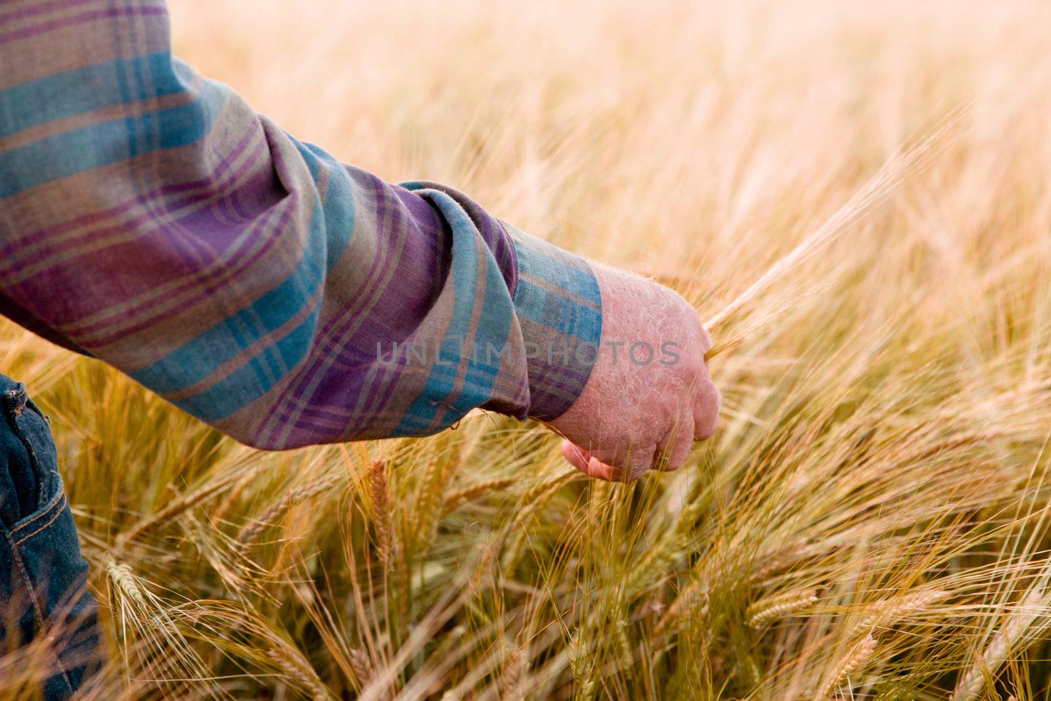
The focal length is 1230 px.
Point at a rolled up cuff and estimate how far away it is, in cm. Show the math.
Position in the image: (555, 322)
Edges: (544, 242), (563, 412)
Size in pixels = sqrt((563 - 544)^2 + (412 - 242)^2) = 171 px
Physical size ≈ 8.5 cm
Distance = focal length * physical size / size in pixels = 1230 * 8.5 / 171 = 61.1 cm
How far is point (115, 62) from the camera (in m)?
0.49
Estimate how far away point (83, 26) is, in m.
0.48
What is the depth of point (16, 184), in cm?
48.2
